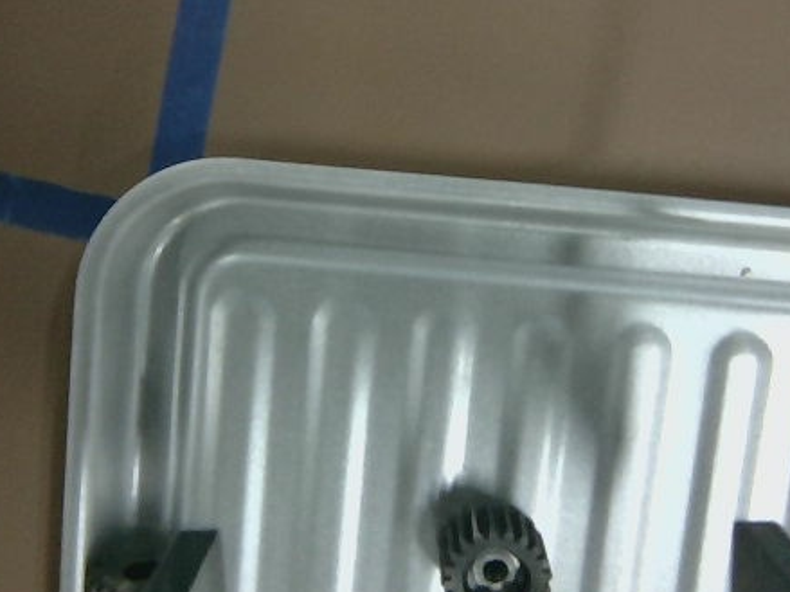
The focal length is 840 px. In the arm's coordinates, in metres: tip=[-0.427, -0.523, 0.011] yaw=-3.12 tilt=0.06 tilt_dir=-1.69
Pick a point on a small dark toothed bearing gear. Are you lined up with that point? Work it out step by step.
Small dark toothed bearing gear: pixel (492, 556)
Where the gripper would land: (470, 537)
Gap right in the picture ≈ 0.005 m
Gap up in the picture ≈ -0.004 m
Picture right, in the arm's axes = (cos(yaw), sin(yaw)) = (cos(-3.12), sin(-3.12)) = (-1.000, -0.022)
Picture up, in the arm's axes = (-sin(yaw), cos(yaw)) = (0.022, -1.000)
Move = gap right · picture right + gap up · picture up = 0.005 · (-1.000, -0.022) + (-0.004) · (0.022, -1.000) = (-0.005, 0.004) m
Goal = tip + move = (-0.427, -0.523) + (-0.005, 0.004) = (-0.432, -0.519) m
Length of the move = √((-0.005)² + 0.004²) = 0.006 m
Lined up (within 0.02 m)? 0.006 < 0.02, so yes
